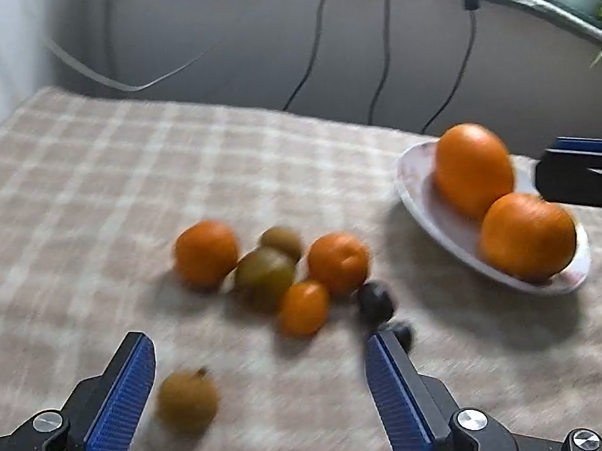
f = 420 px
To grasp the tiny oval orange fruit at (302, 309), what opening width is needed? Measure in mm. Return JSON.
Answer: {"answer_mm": 26}
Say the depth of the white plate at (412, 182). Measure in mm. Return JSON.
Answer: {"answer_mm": 302}
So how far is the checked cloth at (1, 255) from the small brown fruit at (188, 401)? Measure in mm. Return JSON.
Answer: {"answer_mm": 160}
